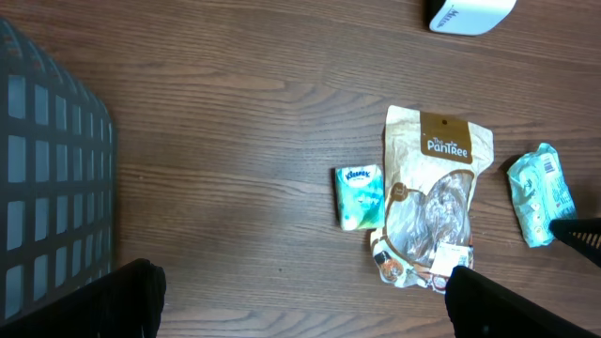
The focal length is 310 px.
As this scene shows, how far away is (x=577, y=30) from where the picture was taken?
0.449 metres

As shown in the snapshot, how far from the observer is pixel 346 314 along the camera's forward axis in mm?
387

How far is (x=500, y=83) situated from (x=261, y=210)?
37.6 cm

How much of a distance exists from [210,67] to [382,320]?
38.8cm

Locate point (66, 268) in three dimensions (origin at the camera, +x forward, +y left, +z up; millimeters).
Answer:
(225, 177, -73)

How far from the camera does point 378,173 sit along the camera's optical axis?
0.360m

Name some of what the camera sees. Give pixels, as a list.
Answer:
- dark mesh basket (47,188)

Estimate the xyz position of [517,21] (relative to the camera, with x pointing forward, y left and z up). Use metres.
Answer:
(0.435, -0.310, 0.215)

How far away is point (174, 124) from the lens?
0.363 metres

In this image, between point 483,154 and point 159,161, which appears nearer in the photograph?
point 159,161

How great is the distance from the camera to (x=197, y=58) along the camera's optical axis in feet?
1.211

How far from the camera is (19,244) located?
172 millimetres

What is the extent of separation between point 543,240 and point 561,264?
75 millimetres

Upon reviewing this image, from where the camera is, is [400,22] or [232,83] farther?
[400,22]

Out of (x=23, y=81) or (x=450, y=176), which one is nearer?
(x=23, y=81)

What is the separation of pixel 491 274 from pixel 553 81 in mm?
295

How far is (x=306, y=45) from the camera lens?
389 mm

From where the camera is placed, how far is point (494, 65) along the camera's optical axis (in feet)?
1.402
